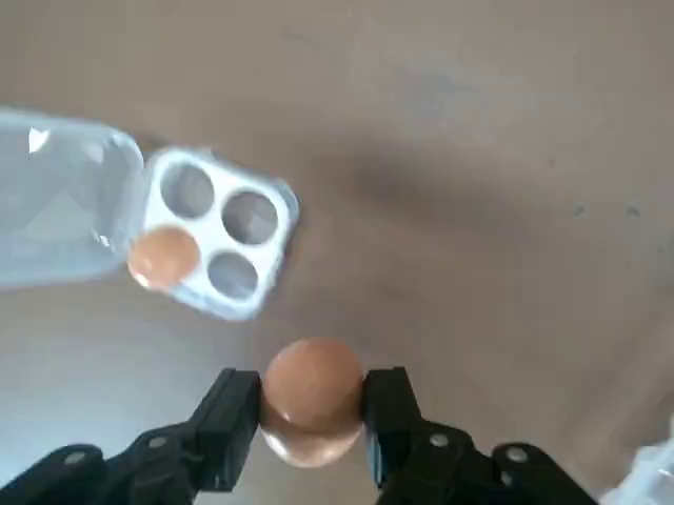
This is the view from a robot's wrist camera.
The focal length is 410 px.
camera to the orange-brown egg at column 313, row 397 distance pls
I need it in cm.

12.3cm.

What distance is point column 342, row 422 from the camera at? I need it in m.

0.125m.

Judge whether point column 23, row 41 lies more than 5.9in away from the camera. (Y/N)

Y.

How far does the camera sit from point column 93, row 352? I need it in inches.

14.7in.

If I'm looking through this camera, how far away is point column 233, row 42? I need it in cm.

26.8cm.

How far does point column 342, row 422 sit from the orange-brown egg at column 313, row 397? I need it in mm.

12mm.

